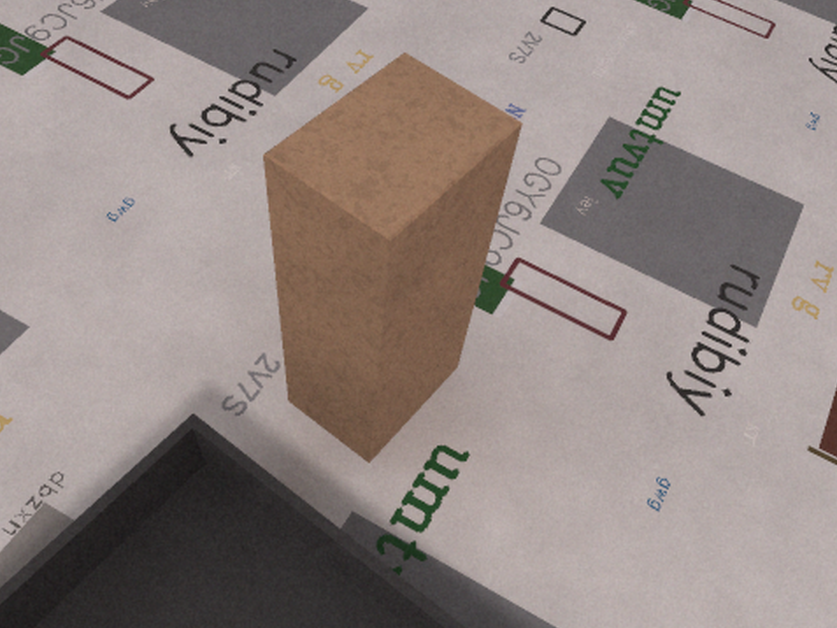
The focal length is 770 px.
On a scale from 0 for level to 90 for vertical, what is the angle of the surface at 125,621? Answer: 0 deg
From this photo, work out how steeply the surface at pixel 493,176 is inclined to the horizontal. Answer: 90 deg
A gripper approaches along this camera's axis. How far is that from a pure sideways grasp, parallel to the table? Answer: 54 deg
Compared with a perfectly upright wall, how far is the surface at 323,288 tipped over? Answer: 0 deg
